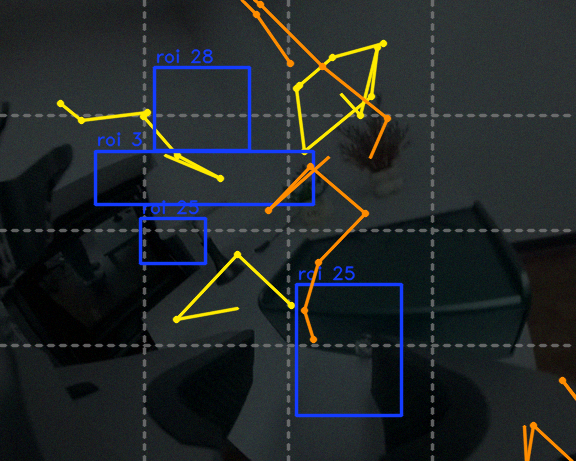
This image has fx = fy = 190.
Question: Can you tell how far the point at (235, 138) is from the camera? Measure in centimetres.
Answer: 114.4

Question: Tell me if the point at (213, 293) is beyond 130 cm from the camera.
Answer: No

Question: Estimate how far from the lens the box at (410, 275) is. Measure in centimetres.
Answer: 13.9

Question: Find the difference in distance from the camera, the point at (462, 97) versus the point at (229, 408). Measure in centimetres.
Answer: 54.2

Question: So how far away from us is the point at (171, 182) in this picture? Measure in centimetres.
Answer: 44.7

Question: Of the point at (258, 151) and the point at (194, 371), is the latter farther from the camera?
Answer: No

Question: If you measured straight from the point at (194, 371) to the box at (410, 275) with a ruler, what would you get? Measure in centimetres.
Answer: 15.8

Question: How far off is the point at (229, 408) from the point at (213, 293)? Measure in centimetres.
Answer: 49.2

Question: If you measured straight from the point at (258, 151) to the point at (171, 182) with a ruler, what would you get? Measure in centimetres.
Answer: 85.8

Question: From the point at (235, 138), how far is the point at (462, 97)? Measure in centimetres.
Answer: 125.9

